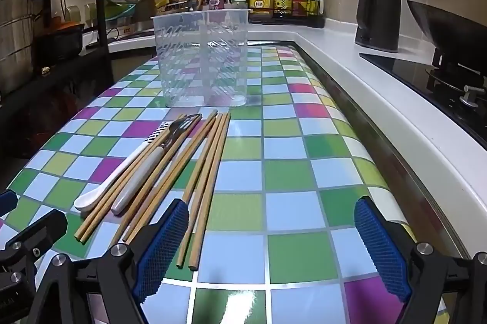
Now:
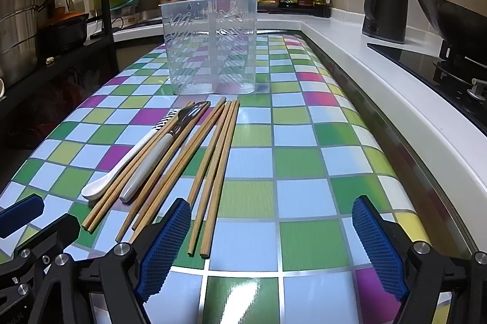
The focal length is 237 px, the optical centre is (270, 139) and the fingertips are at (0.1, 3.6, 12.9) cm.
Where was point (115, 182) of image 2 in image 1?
[107, 194]
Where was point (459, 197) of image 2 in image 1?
[451, 207]
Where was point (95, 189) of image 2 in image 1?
[88, 201]
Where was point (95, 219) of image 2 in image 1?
[87, 230]
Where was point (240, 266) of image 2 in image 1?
[230, 277]
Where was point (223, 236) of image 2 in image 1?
[211, 249]
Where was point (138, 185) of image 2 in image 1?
[129, 197]
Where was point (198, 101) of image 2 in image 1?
[190, 114]
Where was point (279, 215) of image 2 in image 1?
[268, 228]
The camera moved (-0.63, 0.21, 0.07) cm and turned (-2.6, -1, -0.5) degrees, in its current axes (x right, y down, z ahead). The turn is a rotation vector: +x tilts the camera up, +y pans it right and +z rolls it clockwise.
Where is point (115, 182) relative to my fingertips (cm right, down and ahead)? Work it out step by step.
Same point in image 1: (107, 194)
Lens distortion: too large to triangulate
Estimated depth ≈ 19.4 cm
Right of the camera ≈ -15.2 cm
Down from the camera ≈ 4.2 cm
Offset = (right, down, depth) − fingertips = (-15.2, 4.2, 19.4) − (0.1, 3.6, 12.9) = (-15.3, 0.6, 6.5) cm
If I closed now, would that point be between the fingertips? no
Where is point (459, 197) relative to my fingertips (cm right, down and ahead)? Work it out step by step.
Same point in image 1: (451, 207)
Lens distortion: too large to triangulate
Estimated depth ≈ 15.4 cm
Right of the camera ≈ 16.6 cm
Down from the camera ≈ 5.1 cm
Offset = (right, down, depth) − fingertips = (16.6, 5.1, 15.4) − (0.1, 3.6, 12.9) = (16.5, 1.5, 2.5) cm
If I closed now, would that point be between the fingertips? no
